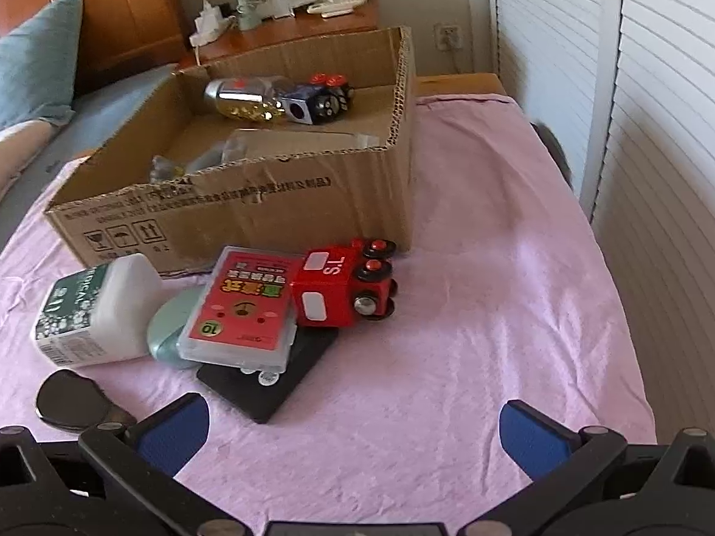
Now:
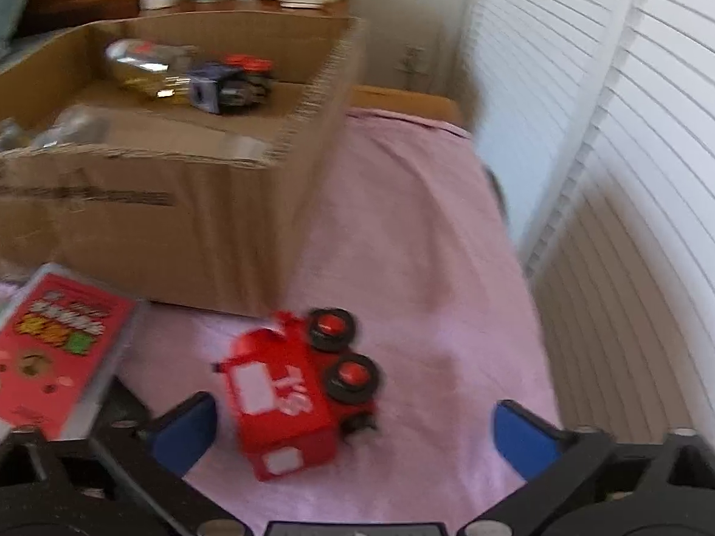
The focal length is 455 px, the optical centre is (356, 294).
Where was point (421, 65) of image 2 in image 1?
[459, 41]
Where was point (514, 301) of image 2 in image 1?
[569, 213]
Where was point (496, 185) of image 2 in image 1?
[546, 136]
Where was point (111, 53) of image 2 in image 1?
[211, 93]
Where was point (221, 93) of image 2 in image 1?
[312, 108]
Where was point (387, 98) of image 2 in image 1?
[442, 84]
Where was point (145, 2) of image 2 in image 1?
[192, 41]
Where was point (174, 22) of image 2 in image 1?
[256, 59]
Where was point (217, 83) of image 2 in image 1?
[307, 101]
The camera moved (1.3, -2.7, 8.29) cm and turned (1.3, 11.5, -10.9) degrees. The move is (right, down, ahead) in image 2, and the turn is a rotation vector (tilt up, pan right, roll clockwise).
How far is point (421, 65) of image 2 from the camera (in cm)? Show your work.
Match in image 1: (459, 41)
Lens distortion: too large to triangulate
Estimated depth ~ 115.0 cm
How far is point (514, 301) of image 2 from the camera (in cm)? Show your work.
Match in image 1: (569, 213)
Lens distortion: too large to triangulate
Estimated depth ~ 20.7 cm
